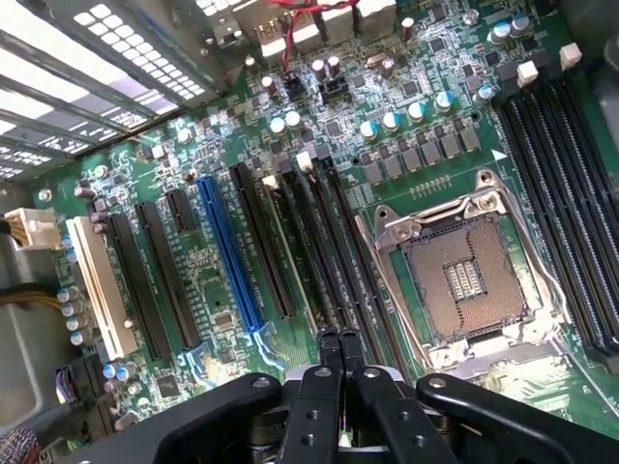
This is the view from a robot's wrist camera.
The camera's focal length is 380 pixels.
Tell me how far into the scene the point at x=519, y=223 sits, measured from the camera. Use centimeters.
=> Approximately 19.0 cm.
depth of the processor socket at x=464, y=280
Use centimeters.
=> 19.9 cm from the camera.
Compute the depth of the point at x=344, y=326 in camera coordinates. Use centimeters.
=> Estimated at 20.6 cm.
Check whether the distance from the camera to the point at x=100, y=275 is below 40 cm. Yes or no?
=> yes
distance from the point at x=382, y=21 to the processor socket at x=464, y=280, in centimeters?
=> Roughly 13.8 cm.
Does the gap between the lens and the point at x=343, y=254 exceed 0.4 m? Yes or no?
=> no
